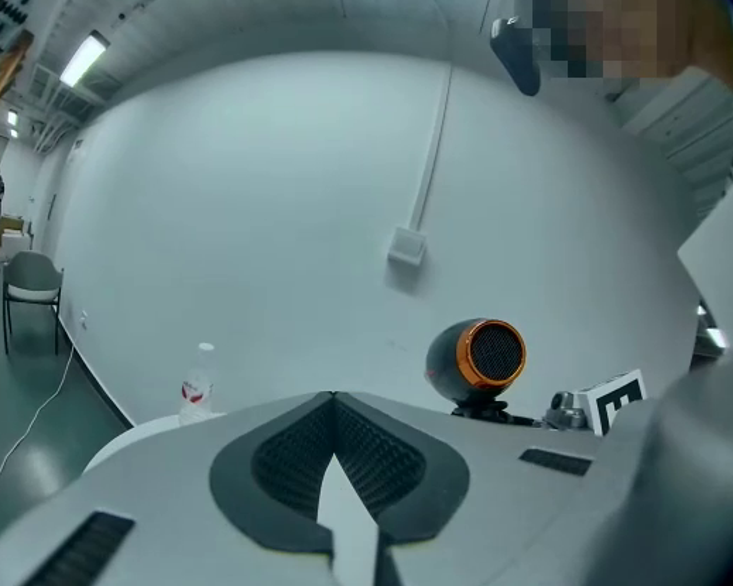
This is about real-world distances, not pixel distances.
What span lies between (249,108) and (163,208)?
0.582 meters

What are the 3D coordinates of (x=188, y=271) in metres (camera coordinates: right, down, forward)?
(-0.663, -0.077, 0.637)

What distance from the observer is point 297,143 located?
617mm

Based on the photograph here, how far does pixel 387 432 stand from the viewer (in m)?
0.071

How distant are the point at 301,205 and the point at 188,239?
48.4 cm

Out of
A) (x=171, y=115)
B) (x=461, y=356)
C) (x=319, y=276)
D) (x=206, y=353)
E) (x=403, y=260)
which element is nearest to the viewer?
(x=461, y=356)

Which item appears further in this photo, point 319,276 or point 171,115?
point 171,115

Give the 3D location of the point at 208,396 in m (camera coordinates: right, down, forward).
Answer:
(-0.323, 0.221, 0.349)

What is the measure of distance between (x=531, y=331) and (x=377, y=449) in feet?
2.320

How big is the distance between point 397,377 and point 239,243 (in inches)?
25.83

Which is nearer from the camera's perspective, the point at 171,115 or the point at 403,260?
the point at 403,260

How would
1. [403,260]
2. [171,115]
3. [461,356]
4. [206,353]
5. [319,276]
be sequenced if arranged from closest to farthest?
[461,356] < [206,353] < [403,260] < [319,276] < [171,115]

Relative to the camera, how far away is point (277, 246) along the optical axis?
61.5 centimetres

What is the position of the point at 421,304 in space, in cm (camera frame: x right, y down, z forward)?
(15.3, 3.2, 59.0)

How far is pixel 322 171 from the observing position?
2.001ft

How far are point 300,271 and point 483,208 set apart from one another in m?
0.584

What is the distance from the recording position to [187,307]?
63.5 centimetres

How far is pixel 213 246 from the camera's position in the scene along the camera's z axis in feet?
2.068

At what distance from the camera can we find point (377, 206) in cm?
59.9

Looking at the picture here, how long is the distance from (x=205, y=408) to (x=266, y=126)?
93.8cm

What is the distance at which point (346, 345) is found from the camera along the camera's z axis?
23.61 inches

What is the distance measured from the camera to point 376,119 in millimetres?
602
